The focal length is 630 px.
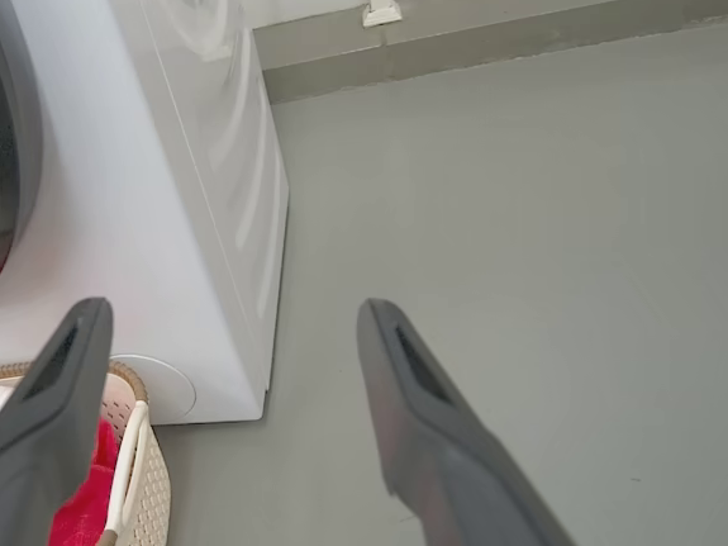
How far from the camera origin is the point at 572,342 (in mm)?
665

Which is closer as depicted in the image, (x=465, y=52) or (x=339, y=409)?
(x=339, y=409)

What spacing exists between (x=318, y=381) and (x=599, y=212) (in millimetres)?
393

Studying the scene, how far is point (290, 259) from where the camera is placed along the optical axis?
0.820 meters

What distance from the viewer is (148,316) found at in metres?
0.511

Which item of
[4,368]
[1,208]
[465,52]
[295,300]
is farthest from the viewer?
[465,52]

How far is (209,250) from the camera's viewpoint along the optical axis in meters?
0.495

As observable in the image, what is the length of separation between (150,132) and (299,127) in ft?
2.292

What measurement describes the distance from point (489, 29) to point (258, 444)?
2.745 feet

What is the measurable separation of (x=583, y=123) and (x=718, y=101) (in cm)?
16.7

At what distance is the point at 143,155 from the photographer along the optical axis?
1.348 ft

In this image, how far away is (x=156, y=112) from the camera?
0.403 metres

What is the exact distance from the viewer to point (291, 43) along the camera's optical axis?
1.184m

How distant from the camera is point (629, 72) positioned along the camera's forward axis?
3.399 ft

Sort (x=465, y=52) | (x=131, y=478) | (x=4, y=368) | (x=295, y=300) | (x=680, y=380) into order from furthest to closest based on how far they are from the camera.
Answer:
(x=465, y=52) → (x=295, y=300) → (x=680, y=380) → (x=4, y=368) → (x=131, y=478)

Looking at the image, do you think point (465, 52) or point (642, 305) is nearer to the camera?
point (642, 305)

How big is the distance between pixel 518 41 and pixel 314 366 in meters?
0.750

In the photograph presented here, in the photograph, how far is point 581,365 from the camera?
64.6 cm

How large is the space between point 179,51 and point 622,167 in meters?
0.608

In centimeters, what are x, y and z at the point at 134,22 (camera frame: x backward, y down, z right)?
(-37.9, -16.5, -14.8)

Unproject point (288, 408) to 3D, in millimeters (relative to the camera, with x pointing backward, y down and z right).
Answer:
(-643, 137, -77)

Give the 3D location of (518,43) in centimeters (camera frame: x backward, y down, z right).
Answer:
(-114.0, -39.9, 26.3)

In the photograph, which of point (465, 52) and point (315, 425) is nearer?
point (315, 425)
